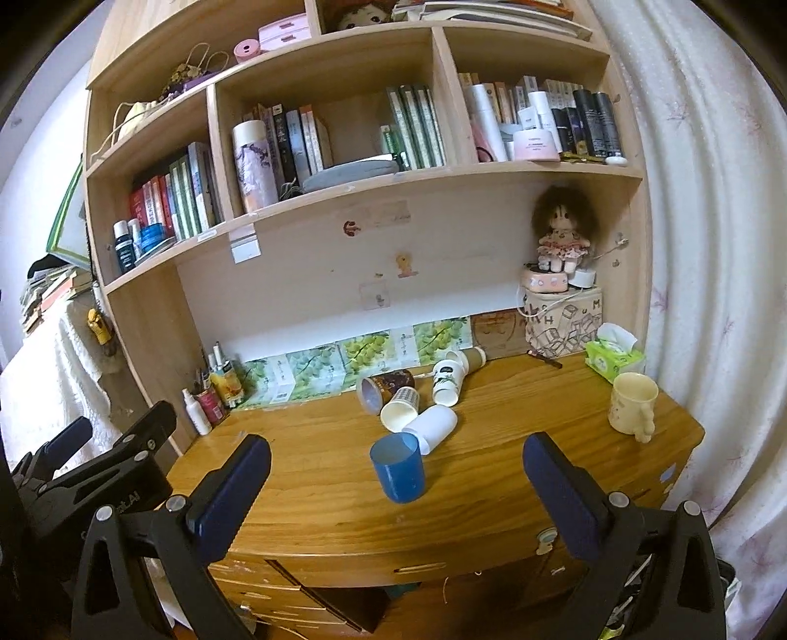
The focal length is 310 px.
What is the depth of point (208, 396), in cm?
68.4
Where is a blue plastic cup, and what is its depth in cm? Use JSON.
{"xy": [399, 473], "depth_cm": 37.8}
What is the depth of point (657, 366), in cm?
51.7
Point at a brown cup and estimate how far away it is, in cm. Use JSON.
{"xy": [381, 389], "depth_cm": 61.0}
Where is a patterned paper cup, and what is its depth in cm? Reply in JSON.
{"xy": [401, 409], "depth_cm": 55.8}
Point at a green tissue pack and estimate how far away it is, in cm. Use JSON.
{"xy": [613, 355], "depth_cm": 52.4}
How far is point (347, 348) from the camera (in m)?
0.806
